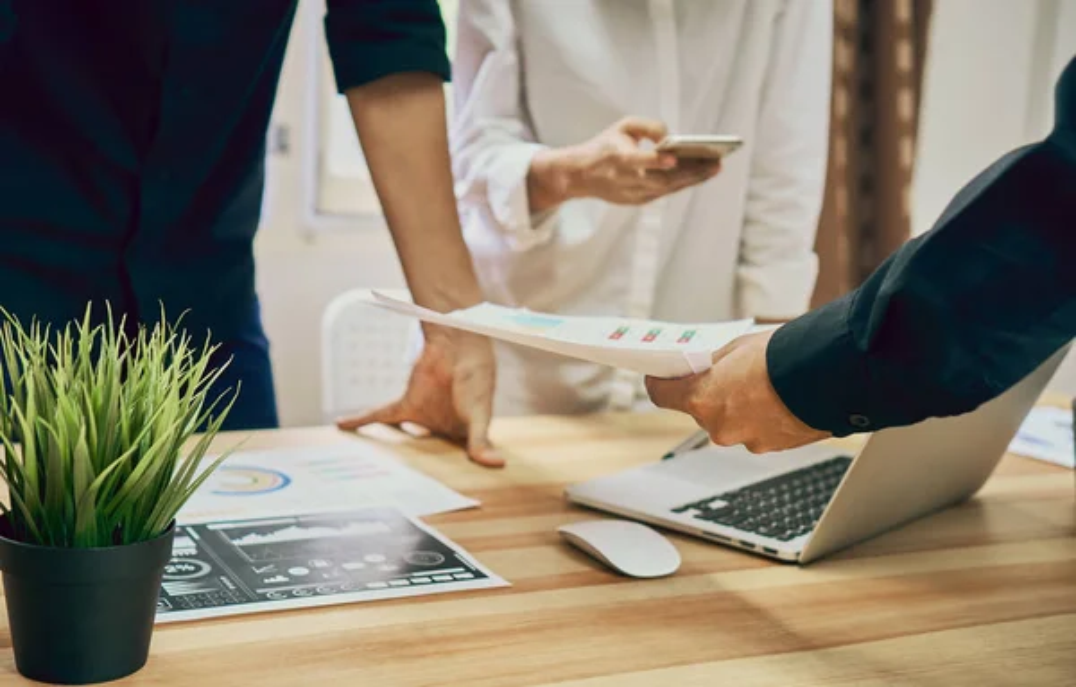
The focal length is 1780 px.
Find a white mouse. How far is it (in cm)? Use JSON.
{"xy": [624, 546], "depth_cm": 134.1}
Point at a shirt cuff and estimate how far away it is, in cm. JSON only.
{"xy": [822, 370], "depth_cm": 121.8}
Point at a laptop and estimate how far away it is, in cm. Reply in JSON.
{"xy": [822, 483], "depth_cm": 156.9}
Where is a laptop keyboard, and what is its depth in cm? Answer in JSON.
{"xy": [775, 501], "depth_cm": 150.0}
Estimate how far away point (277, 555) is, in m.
1.30
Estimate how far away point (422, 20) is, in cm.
176.0
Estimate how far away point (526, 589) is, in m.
1.28
